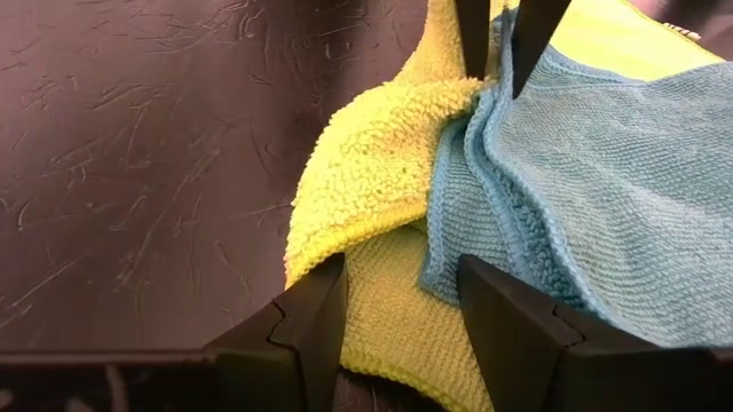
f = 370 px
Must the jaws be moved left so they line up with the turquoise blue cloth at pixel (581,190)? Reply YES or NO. NO
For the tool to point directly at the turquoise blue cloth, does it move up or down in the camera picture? Up
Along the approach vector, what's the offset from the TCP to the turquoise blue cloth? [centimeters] Roughly 3 cm
